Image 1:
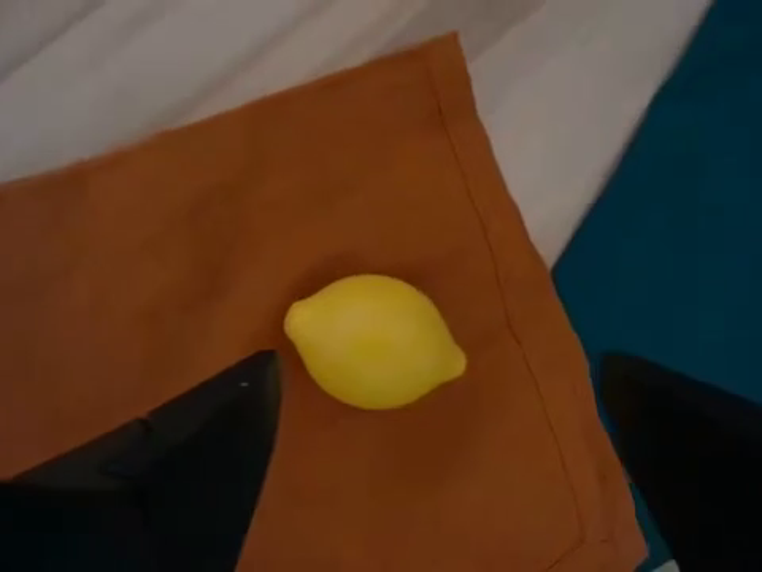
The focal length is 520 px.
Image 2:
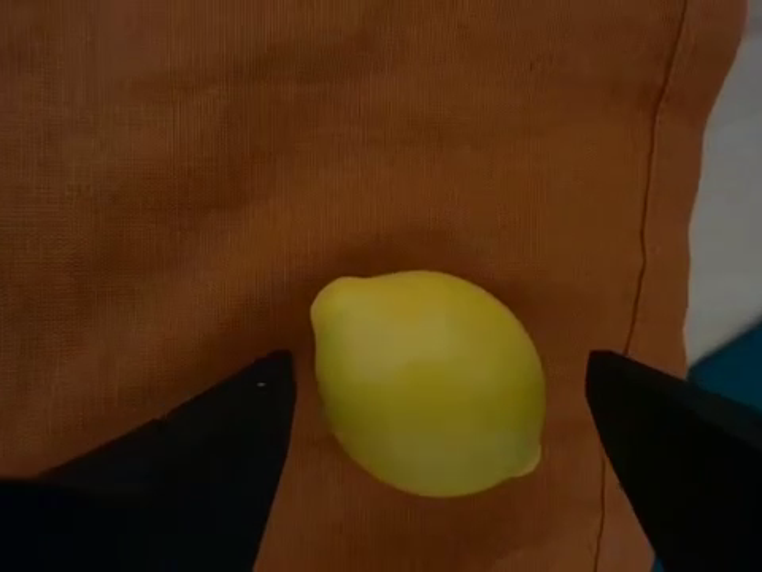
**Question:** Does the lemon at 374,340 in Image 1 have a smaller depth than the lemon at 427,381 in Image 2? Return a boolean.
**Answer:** false

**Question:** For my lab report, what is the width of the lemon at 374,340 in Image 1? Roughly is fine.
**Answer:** about 45 mm

